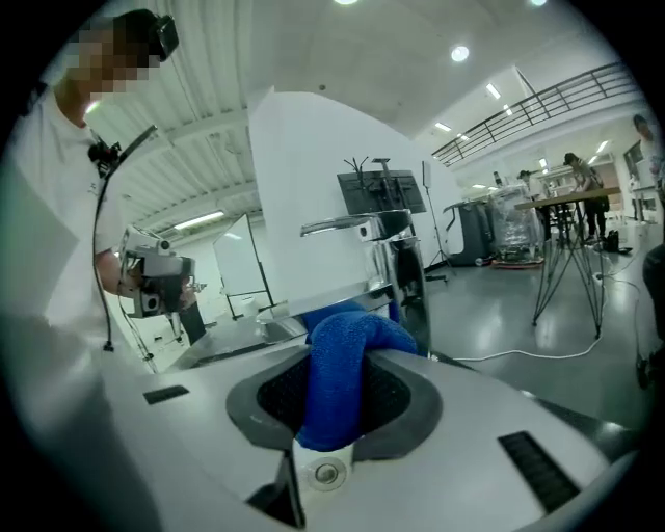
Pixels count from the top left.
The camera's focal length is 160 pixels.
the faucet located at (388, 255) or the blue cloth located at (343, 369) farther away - The faucet
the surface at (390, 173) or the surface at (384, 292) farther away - The surface at (390, 173)
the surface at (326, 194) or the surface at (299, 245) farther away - The surface at (326, 194)
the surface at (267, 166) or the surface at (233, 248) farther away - The surface at (233, 248)
